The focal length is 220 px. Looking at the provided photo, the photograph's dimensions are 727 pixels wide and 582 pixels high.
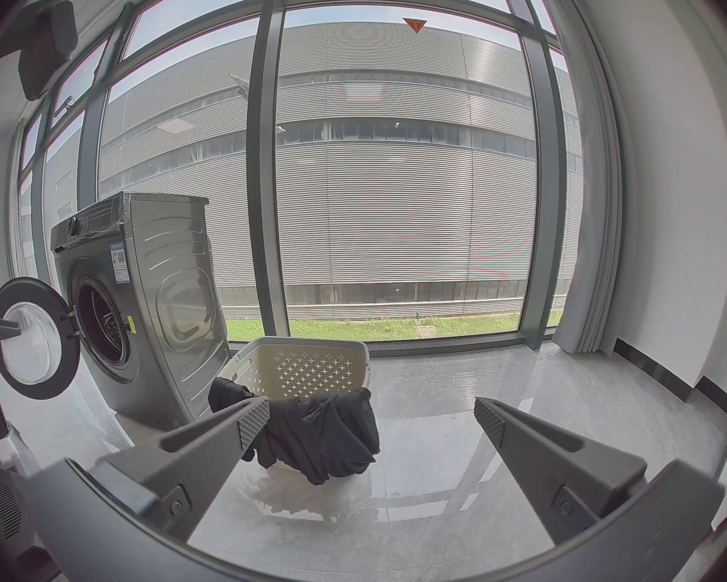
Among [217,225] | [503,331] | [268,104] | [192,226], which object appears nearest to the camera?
[192,226]

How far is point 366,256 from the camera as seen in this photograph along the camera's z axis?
1.080m

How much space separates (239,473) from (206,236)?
847 mm

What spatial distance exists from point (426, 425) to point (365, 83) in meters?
1.497

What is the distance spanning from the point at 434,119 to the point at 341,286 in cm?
95.9

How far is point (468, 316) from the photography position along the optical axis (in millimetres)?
1211

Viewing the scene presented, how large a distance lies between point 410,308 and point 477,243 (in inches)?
19.74

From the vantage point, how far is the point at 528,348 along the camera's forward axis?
1131mm

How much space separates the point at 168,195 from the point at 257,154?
1.373ft

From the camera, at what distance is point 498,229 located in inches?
41.62

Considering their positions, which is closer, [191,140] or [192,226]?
[192,226]

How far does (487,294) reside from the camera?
117.5 centimetres

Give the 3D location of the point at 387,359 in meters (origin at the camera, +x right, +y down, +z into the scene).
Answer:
(0.128, 0.367, 1.154)

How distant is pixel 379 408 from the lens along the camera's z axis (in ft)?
2.700

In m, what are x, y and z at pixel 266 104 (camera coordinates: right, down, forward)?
(-0.435, -0.829, 0.752)

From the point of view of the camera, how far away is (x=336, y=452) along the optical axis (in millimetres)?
401

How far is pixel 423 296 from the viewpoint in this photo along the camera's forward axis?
1.158 metres

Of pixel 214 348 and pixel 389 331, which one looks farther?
pixel 389 331

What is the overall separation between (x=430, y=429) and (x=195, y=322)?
0.932 meters

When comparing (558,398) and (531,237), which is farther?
(531,237)

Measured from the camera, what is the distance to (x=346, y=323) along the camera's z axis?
118.7 centimetres

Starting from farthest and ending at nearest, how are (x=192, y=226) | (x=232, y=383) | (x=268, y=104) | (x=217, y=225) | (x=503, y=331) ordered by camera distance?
1. (x=503, y=331)
2. (x=217, y=225)
3. (x=268, y=104)
4. (x=192, y=226)
5. (x=232, y=383)

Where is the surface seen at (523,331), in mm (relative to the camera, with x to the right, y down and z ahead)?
(1010, 260, 1202)
